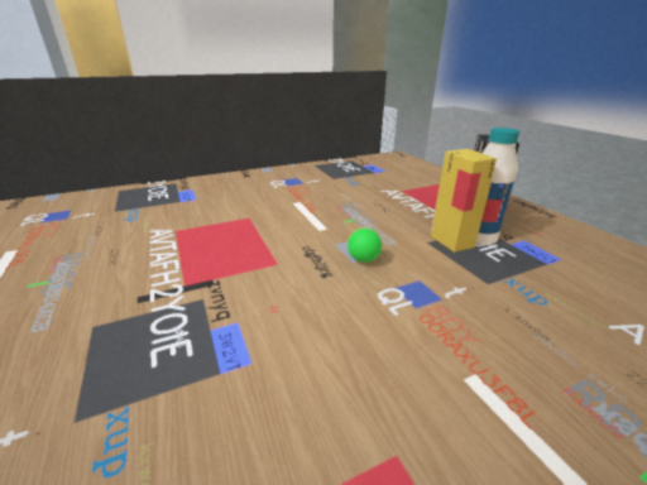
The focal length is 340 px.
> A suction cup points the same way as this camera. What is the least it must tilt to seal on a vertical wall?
roughly 29 degrees
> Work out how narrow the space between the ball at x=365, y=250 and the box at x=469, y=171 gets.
roughly 9.1 cm
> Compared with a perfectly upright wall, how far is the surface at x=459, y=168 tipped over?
roughly 0 degrees
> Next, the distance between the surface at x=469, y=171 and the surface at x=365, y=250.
roughly 14.3 cm
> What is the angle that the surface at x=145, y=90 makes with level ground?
roughly 90 degrees
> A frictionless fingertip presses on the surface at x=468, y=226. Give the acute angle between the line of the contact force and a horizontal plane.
roughly 0 degrees
